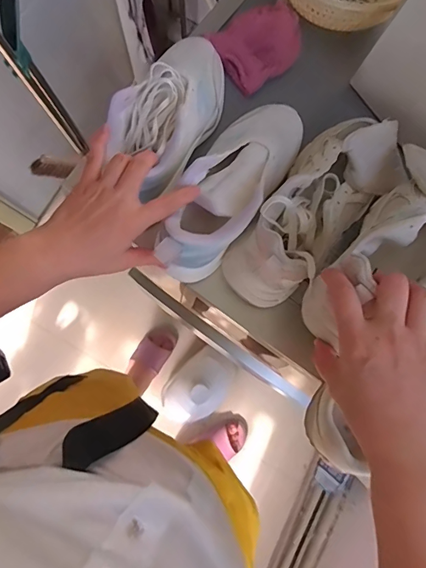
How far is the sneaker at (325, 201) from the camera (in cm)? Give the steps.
Edge pixels: (395, 121), (235, 293)
Real size across the line of sight ≈ 26.5 cm
Size in the image = √((395 - 235)² + (293 - 121)²) = 235 px
Focal length ≈ 410 px
Depth = focal length · real size / size in the image = 410 · 26.5 / 235 = 46.2 cm
